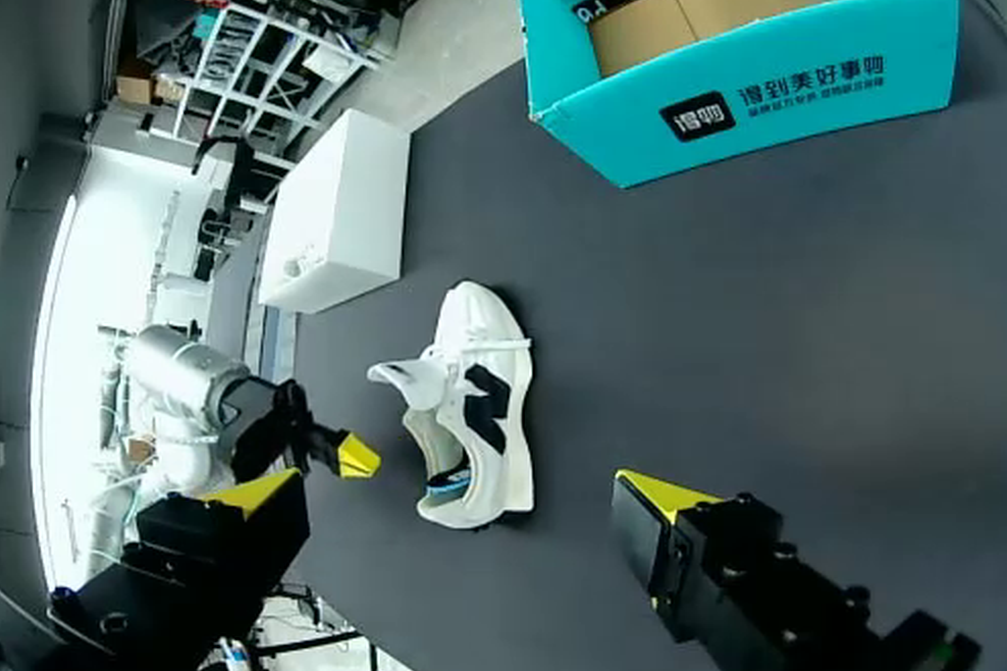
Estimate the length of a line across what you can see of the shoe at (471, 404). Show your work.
Real span ≈ 14.1 cm
Edge pixels: (407, 428), (528, 384)
Apparent span = √((528 − 407)² + (428 − 384)²) = 129 px
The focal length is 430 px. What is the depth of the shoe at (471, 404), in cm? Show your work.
Depth = focal length × real span ÷ apparent span = 430 × 14.1 ÷ 129 = 47.0 cm
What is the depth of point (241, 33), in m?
2.57
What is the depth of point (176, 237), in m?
3.92
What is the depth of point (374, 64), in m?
2.98
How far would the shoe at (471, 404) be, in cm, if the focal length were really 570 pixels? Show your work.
Depth = focal length × real span ÷ apparent span = 570 × 14.1 ÷ 129 = 62.3 cm
